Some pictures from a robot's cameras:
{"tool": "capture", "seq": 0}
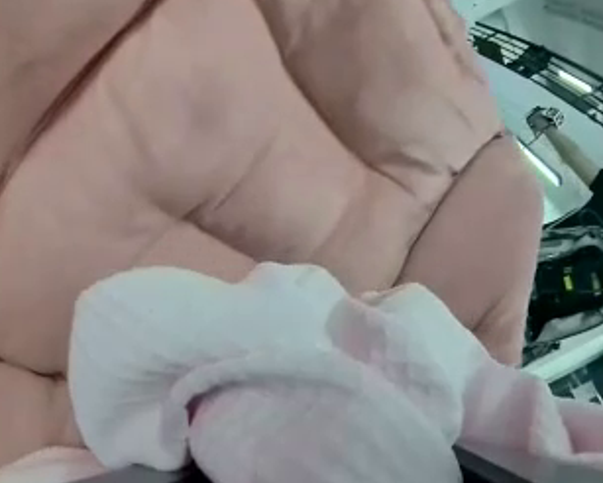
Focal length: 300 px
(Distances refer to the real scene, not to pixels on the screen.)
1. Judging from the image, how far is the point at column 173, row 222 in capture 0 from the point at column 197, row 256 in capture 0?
3.2 cm
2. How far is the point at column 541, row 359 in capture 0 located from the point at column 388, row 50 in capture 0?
409.6 cm
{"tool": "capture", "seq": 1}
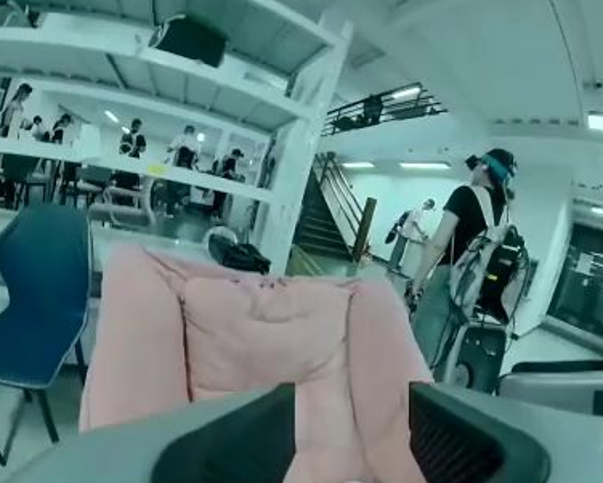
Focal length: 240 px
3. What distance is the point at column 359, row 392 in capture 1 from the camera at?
46.1 cm
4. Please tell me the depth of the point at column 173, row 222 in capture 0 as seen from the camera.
21.7 cm
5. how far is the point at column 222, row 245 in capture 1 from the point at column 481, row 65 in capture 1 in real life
268.1 cm
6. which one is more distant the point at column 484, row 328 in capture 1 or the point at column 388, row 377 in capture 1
The point at column 484, row 328 in capture 1
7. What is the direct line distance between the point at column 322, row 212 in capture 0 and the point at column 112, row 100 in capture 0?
18.5 cm
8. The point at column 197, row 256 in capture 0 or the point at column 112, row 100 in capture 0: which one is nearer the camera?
The point at column 112, row 100 in capture 0
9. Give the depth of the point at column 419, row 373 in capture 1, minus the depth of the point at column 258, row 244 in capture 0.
17.5 cm
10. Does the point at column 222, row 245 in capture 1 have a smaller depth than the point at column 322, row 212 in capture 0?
Nope
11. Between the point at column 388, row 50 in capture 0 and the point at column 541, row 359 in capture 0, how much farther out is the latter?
248.6 cm
